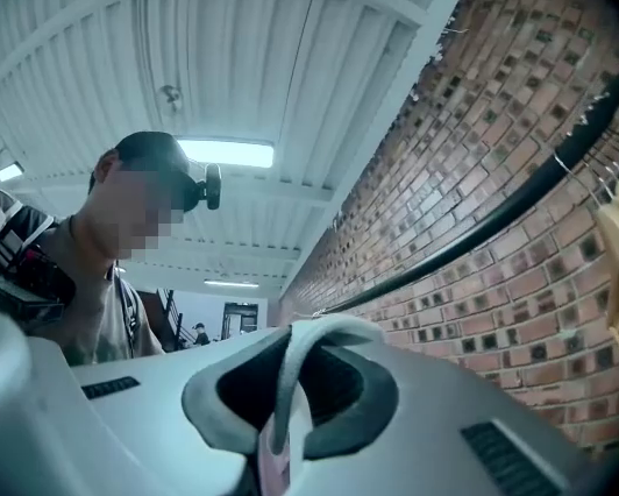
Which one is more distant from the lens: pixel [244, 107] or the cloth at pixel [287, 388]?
pixel [244, 107]
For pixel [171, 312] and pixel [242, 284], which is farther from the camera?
pixel [171, 312]
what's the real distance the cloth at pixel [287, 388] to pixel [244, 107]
1.580 metres
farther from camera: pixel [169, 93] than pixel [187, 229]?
no
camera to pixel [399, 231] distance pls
0.830 metres
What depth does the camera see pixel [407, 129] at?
0.747 metres
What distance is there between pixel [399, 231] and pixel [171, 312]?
8.096 metres
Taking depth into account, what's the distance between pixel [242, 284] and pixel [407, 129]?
3.612 metres
